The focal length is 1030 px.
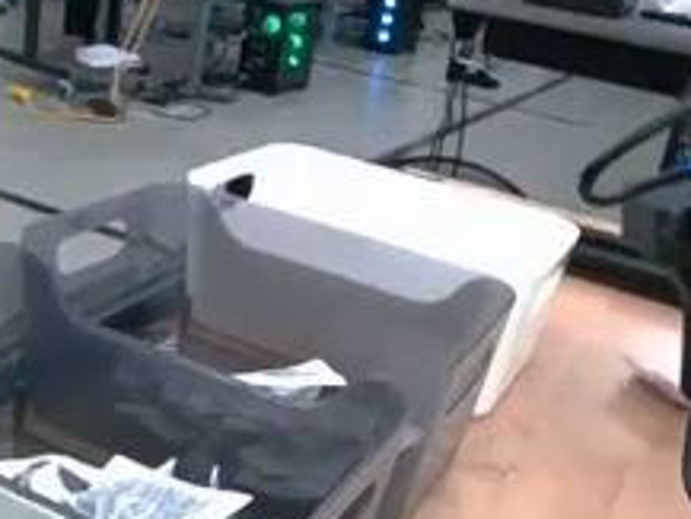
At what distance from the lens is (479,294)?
47.4 cm

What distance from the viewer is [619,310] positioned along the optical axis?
0.710 metres

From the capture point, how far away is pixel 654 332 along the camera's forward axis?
0.683 meters

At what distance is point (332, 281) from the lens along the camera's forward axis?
1.664 ft

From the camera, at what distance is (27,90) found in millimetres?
3358

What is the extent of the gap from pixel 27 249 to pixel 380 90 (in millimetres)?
3847

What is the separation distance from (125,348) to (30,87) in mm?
3213

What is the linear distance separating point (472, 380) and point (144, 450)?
5.47 inches

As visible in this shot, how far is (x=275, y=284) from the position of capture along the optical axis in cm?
52.1

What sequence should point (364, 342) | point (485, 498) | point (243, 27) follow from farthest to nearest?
point (243, 27) → point (364, 342) → point (485, 498)

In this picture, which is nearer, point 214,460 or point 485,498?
point 214,460

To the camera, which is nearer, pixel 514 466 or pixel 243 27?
pixel 514 466

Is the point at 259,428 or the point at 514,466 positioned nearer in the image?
the point at 259,428

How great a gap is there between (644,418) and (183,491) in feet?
0.974

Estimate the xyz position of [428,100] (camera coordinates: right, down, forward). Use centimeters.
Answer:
(31.5, -63.4, 418.1)

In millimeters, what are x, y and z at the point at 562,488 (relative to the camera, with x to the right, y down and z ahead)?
(94, 101, 469)

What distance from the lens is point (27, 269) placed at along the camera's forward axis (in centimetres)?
40.8

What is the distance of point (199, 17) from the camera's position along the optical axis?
351.5 centimetres

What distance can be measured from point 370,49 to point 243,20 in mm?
1066

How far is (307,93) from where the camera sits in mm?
3968

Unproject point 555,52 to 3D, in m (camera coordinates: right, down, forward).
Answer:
(0.225, -0.226, 1.159)

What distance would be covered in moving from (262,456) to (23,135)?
2.804 m

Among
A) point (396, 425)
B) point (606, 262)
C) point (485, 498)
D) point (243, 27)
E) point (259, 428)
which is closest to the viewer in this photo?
point (396, 425)
